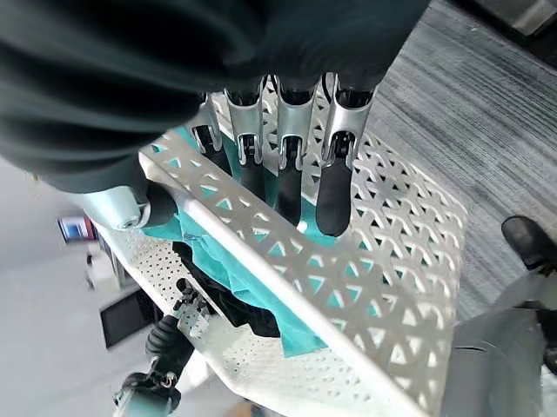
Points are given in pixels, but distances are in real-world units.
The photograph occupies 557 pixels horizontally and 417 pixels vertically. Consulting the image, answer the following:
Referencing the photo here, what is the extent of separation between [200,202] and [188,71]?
0.047 metres

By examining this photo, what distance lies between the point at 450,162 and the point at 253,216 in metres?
0.763

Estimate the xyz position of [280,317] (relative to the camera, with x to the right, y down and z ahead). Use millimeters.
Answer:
(9, 57, 163)

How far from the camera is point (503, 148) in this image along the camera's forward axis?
0.597 metres

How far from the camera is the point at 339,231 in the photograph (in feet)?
0.421

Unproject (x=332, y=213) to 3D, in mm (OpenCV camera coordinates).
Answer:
(32, -4, 130)

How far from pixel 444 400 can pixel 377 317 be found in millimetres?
253

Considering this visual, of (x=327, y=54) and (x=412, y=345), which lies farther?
(x=412, y=345)

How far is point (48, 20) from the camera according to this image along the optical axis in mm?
37

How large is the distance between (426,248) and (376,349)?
0.084 m

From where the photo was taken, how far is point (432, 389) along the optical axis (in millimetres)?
82

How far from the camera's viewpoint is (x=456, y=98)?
654 mm

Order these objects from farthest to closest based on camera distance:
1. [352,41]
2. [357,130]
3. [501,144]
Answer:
[501,144]
[357,130]
[352,41]

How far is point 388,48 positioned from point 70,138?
7.6 cm

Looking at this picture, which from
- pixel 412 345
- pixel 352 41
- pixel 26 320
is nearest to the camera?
pixel 352 41

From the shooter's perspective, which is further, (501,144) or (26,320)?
(26,320)

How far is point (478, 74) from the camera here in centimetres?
61.3

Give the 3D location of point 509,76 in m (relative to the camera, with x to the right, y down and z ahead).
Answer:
(0.510, -0.303, 0.568)

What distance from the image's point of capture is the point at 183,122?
2.39 inches

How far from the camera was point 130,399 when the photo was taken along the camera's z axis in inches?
15.38

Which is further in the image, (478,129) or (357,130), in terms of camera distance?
(478,129)

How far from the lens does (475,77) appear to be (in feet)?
2.023

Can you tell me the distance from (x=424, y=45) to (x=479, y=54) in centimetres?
13.6
